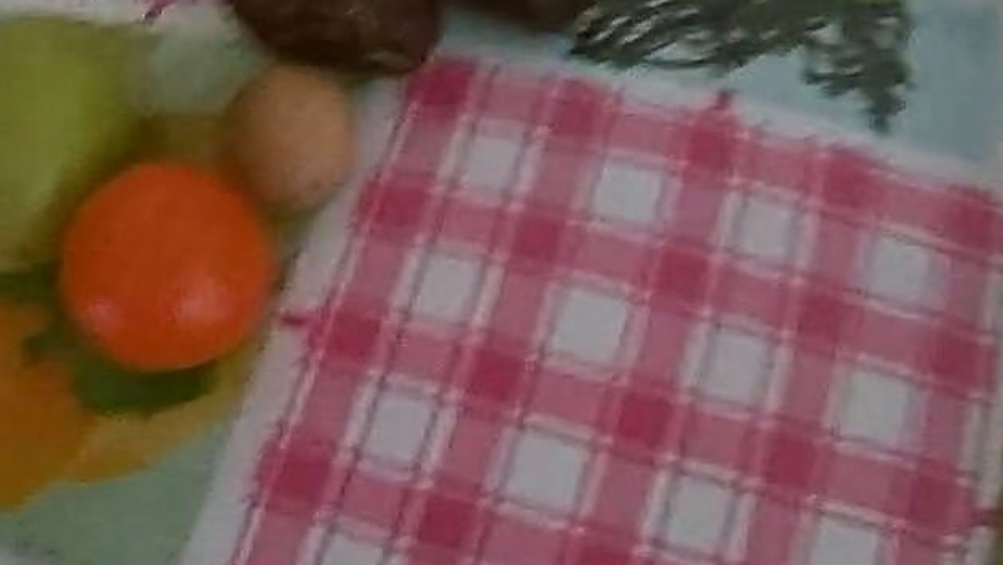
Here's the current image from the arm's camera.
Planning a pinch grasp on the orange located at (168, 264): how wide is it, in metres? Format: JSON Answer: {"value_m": 0.036}
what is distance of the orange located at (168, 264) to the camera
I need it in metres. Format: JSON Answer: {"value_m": 0.155}
